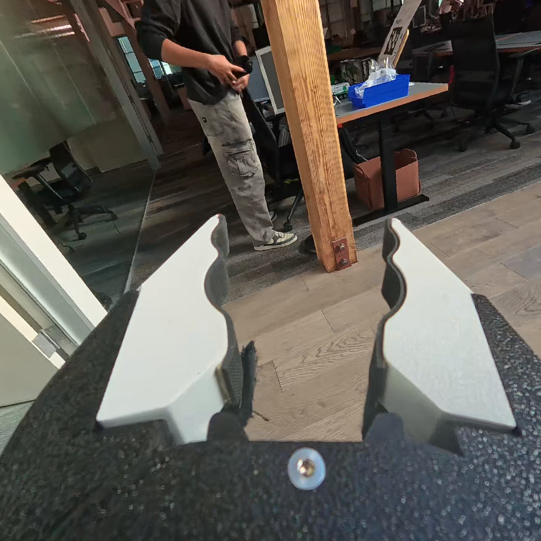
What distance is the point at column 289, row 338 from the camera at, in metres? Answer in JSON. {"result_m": 1.47}
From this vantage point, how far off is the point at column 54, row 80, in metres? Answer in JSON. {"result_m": 2.25}
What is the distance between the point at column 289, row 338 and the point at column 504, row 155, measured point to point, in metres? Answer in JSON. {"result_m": 2.34}
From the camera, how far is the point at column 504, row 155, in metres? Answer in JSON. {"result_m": 2.30}
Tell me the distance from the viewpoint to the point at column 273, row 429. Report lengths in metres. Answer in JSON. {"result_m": 1.17}
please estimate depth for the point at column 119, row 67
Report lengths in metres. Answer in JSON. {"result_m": 4.40}
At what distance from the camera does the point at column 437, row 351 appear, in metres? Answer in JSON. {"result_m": 0.07}
